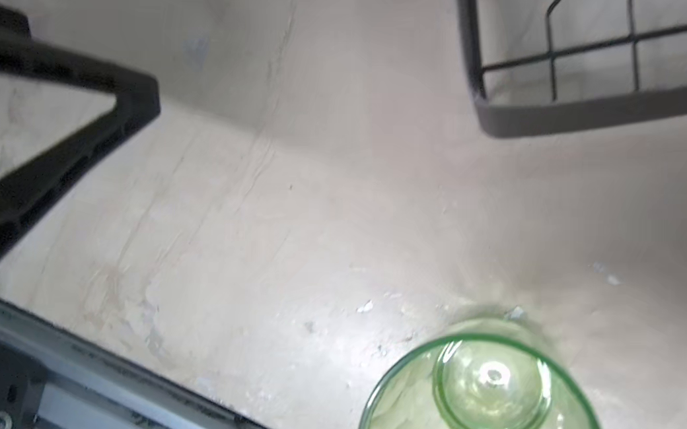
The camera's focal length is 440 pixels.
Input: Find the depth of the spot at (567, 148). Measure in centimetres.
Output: 21.0 centimetres
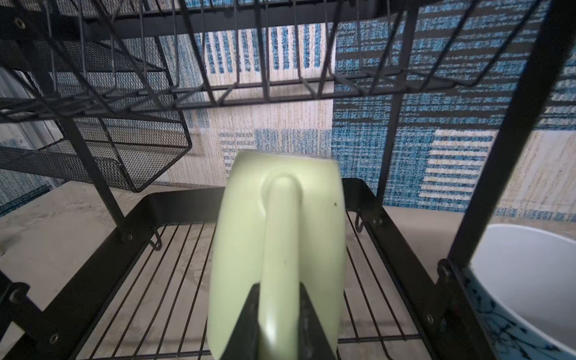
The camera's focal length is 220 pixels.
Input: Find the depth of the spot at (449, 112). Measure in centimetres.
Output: 30.2 centimetres
